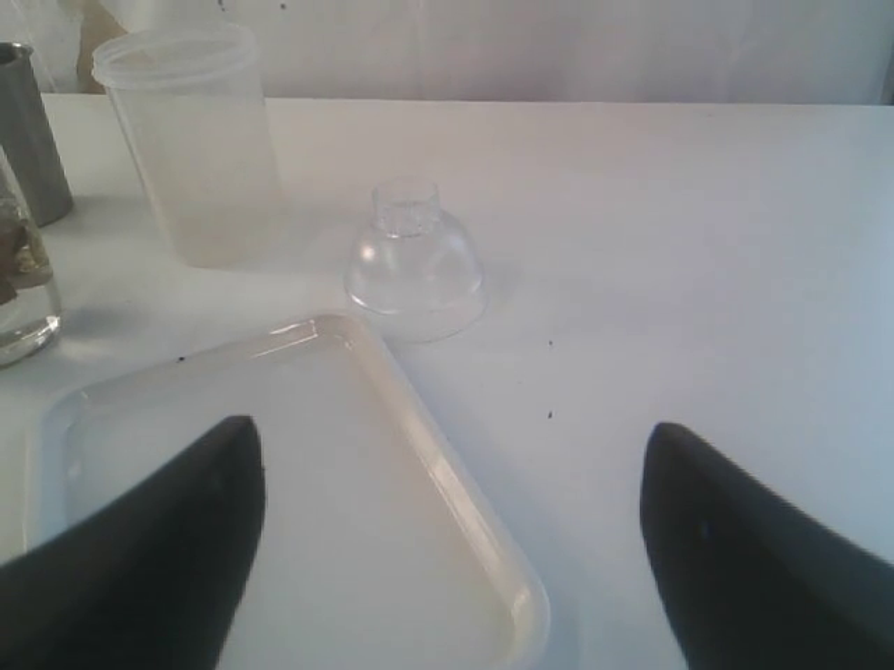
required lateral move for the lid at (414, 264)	left
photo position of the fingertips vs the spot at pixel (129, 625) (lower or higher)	higher
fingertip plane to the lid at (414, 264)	28.2 centimetres
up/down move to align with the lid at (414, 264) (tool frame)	down 4.4 centimetres
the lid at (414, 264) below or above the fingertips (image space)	above
